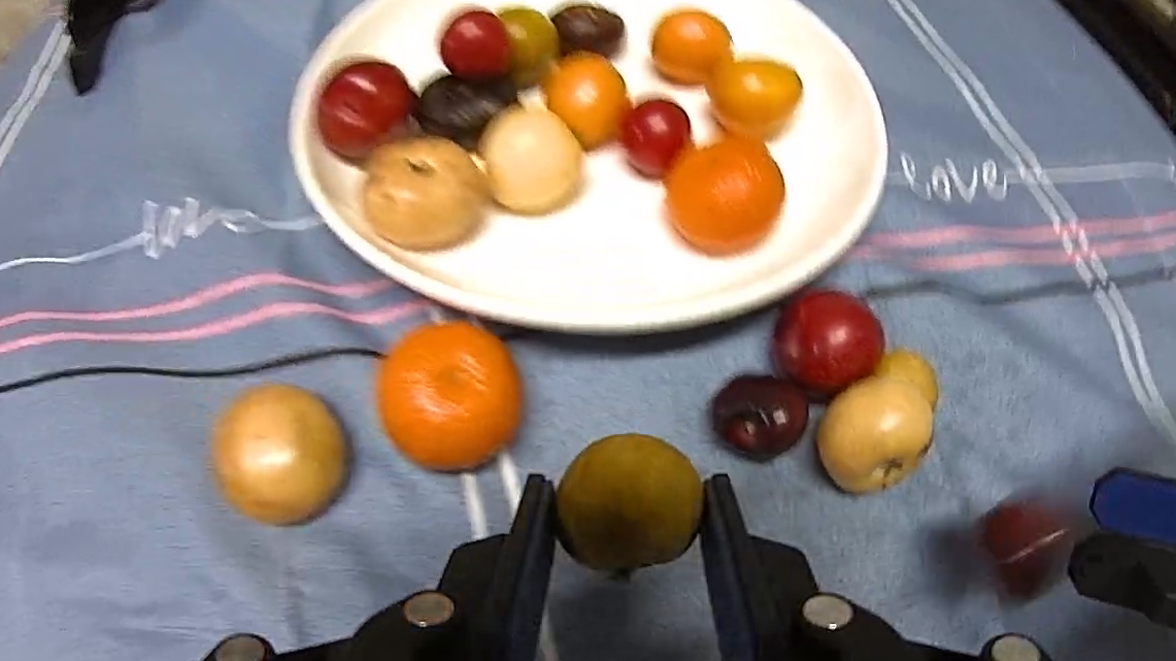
1. If the arm reached for the image centre instead of the olive-yellow round fruit at (x=277, y=440), which way would it be off from the olive-yellow round fruit at (x=277, y=440), left or right?
right
2. Which side of the yellow-green fruit at (x=627, y=501), left or right from the camera's view, is farther from the olive-yellow round fruit at (x=277, y=440) for a hand to reach in?
right
3. If both were the same real size, which would look smaller in the photo: the yellow-green fruit at (x=627, y=501) or the dark brown fruit at (x=759, y=412)?
the dark brown fruit
4. Suppose a person claims the yellow-green fruit at (x=627, y=501) is closer to the lens than the olive-yellow round fruit at (x=277, y=440). Is that person wrong or right?
right
